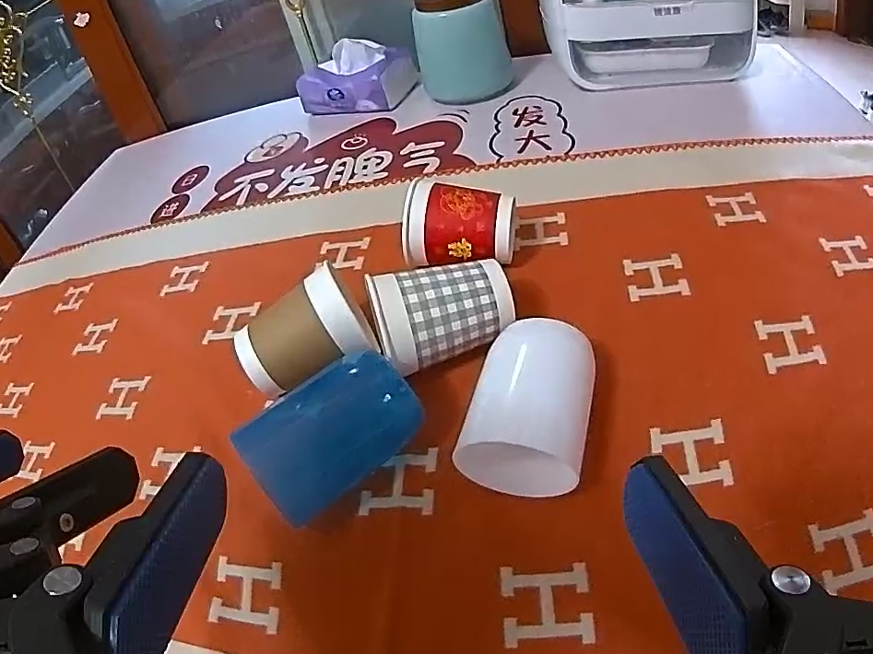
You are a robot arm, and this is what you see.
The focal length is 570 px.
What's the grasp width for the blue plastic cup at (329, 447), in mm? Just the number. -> 69
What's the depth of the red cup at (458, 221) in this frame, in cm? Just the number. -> 42.0
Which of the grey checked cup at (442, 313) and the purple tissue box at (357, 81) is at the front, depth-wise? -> grey checked cup
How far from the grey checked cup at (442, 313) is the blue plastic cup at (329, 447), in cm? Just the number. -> 10.9
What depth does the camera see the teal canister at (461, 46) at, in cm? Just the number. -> 62.4
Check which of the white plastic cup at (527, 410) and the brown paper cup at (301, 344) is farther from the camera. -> brown paper cup
